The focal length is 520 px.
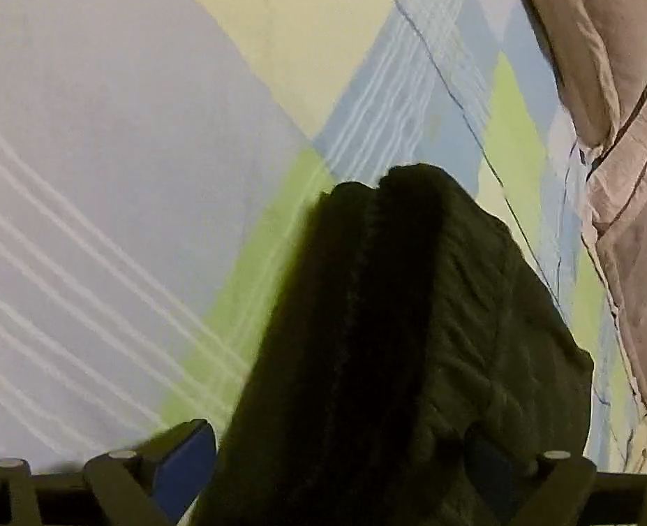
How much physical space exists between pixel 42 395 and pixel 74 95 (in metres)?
0.08

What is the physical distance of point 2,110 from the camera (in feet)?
0.37

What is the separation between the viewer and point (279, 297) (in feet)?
0.63

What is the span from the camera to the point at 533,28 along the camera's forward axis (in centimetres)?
60.5

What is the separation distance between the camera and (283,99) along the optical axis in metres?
0.21

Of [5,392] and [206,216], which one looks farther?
[206,216]

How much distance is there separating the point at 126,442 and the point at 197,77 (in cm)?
12.1

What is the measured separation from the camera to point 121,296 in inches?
5.49

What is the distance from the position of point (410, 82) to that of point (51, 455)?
0.29 metres

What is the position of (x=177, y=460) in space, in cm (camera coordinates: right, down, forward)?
(-3.3, 4.3, 10.7)

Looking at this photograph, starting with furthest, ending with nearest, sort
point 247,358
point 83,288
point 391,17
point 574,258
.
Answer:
point 574,258
point 391,17
point 247,358
point 83,288

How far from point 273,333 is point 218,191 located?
0.176 feet

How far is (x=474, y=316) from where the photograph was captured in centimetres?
16.4

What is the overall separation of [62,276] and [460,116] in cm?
32.5

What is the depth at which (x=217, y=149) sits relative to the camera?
176 millimetres

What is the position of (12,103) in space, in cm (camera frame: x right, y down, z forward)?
(-8.2, -4.3, 11.6)

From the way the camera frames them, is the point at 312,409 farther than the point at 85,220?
Yes

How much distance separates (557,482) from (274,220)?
140 millimetres

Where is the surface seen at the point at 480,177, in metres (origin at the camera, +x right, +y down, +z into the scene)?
(0.123, -0.069, 0.397)

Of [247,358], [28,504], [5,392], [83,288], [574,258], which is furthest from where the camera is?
[574,258]

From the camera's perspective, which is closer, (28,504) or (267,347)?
(28,504)

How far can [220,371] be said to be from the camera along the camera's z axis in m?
0.17

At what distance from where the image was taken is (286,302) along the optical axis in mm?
192
